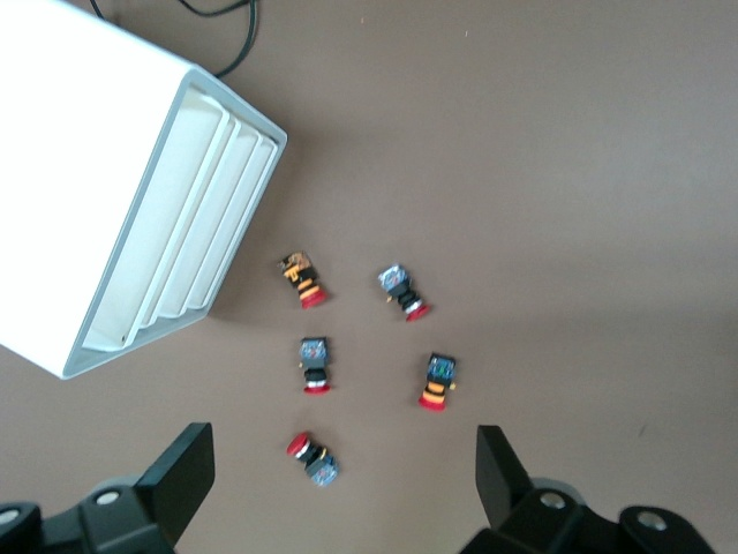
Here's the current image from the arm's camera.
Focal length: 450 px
Report the depth value at the spot at pixel (679, 284). No need to be exact. Answer in a sentence.
Answer:
Along the camera's viewing axis, the spot at pixel (679, 284) is 60 cm out.
Looking at this photo, what's the depth of the spot at pixel (286, 185)? No need to be exact. Answer in a sentence.
Answer:
The spot at pixel (286, 185) appears at a camera distance of 63 cm.
camera to the spot at pixel (90, 113) distance pls
No need to be exact. Answer in a sentence.
Answer:
From the viewpoint of this photo, the spot at pixel (90, 113) is 35 cm away.
I'd like the distance from the camera to the spot at pixel (272, 64). No need to be exact. Answer in a sentence.
Answer:
The spot at pixel (272, 64) sits 61 cm from the camera.
Compute the depth of the spot at pixel (414, 326) in camera coordinates. No need to be exact. Answer in a sentence.
Answer:
The distance from the camera to the spot at pixel (414, 326) comes out to 64 cm.
Give me the range from the camera to the spot at pixel (559, 72). No need to be exact. Answer in a sentence.
Answer:
Seen from the camera, the spot at pixel (559, 72) lies at a depth of 58 cm.
what is distance of the spot at pixel (111, 530) to the camera
No need to be exact. Answer in a sentence.
Answer:
The camera is separated from the spot at pixel (111, 530) by 9 cm.
